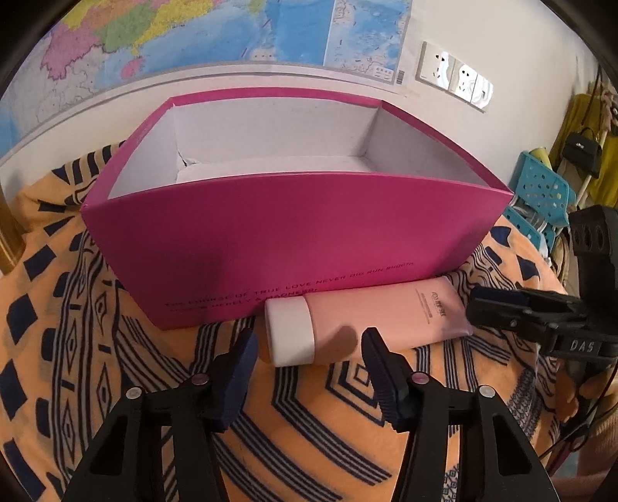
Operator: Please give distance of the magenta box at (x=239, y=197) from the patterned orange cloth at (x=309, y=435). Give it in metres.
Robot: 0.127 metres
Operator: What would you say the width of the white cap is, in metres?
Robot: 0.025 metres
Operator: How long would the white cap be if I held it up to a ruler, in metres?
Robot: 0.040 metres
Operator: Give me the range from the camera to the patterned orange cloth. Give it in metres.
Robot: 0.113 metres
